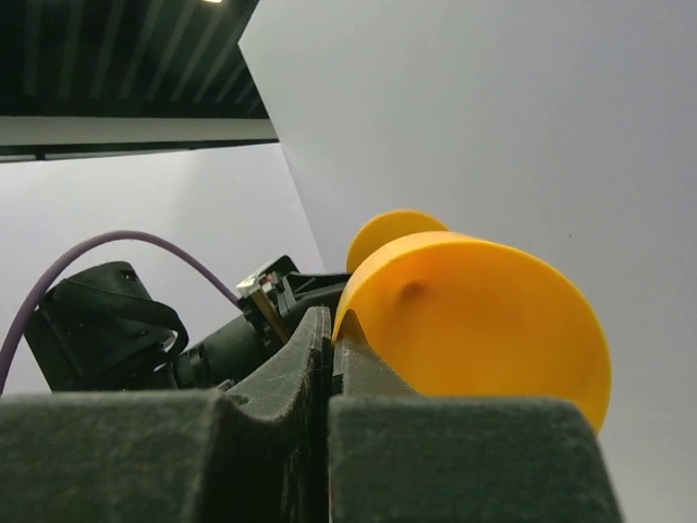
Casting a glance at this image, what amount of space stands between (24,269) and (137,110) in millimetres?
2092

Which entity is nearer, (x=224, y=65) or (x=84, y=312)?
(x=84, y=312)

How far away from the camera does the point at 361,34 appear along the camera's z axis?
0.732 m

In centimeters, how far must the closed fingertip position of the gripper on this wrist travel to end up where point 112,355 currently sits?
17.0

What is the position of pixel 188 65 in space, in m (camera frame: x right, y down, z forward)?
(-0.871, -1.062, 2.261)

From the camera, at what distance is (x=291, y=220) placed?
0.980 metres

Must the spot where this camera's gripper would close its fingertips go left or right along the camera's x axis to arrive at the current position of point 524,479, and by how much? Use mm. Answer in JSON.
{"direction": "right", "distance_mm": 18}

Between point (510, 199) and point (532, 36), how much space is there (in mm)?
210

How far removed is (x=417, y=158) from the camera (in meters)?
0.715

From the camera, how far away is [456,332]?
0.592ft

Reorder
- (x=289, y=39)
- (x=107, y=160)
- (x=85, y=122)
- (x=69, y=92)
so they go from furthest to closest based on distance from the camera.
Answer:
1. (x=85, y=122)
2. (x=69, y=92)
3. (x=289, y=39)
4. (x=107, y=160)

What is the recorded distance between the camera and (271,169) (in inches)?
38.72

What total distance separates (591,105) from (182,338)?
514 millimetres

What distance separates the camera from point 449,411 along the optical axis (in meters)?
0.032

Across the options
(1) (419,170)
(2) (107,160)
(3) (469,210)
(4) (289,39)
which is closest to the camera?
(3) (469,210)

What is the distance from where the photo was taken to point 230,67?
93.77 inches

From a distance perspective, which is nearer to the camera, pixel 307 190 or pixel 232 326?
pixel 232 326

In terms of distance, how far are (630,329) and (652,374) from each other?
6.2 cm

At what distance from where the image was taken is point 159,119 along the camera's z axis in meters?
2.519

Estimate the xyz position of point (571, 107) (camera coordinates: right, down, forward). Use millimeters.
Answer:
(269, -193, 518)

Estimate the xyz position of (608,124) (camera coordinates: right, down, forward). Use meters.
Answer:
(0.302, -0.165, 0.497)

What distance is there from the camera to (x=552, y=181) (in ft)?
1.841

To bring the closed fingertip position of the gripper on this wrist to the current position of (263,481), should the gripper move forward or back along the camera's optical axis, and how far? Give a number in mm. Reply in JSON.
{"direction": "back", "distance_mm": 98}

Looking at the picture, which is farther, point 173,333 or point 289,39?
point 289,39

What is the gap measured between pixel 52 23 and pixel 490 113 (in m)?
2.035

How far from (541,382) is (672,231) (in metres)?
0.446

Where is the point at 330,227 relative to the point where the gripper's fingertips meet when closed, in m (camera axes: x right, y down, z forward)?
(-0.041, -0.102, 0.796)
